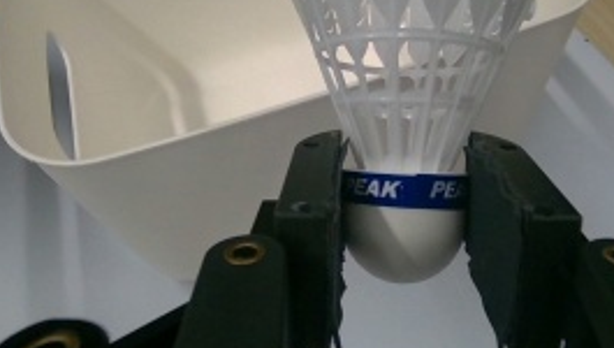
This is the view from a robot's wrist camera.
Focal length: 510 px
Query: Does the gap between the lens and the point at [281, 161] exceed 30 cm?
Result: no
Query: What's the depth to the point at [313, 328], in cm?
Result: 7.8 cm
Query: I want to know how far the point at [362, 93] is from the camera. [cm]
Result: 8.9 cm
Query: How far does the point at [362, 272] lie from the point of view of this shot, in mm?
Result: 307 mm
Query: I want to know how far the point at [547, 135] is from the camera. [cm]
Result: 34.5 cm
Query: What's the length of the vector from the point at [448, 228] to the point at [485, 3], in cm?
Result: 4.1 cm
